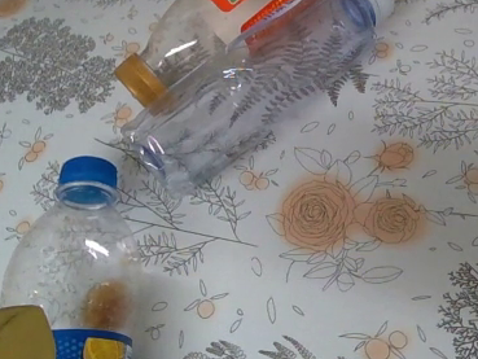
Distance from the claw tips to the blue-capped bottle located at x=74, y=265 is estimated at 18 cm.
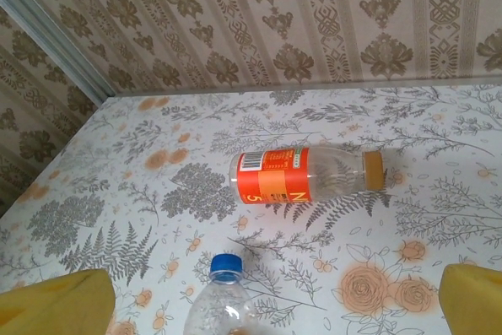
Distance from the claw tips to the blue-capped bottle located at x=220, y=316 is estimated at 23 cm.
